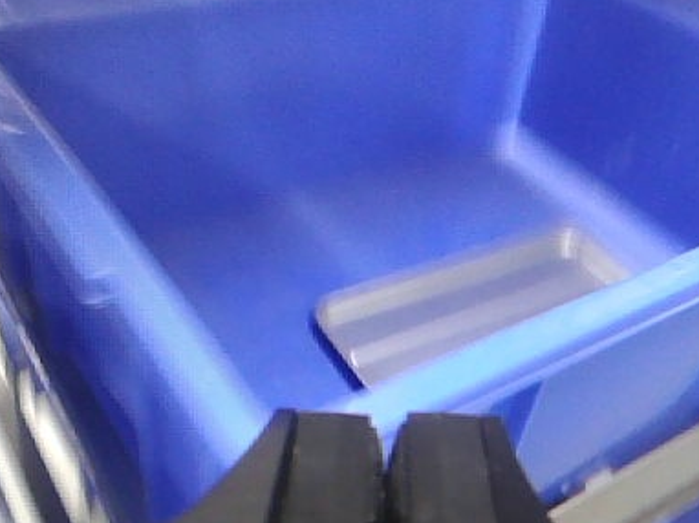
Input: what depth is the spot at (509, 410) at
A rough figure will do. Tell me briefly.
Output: Approximately 14 in.
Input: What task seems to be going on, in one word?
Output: Picking
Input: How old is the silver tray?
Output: I can't tell the tray's age from the photo.
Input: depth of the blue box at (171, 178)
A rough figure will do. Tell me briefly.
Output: Somewhere near 24 in.
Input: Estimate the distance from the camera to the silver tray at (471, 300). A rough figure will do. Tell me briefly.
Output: 24 in from the camera.
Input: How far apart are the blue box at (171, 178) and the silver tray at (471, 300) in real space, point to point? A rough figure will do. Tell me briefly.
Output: Just about 9 in.
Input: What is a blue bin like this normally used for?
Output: It is normally used for storing or carrying things.
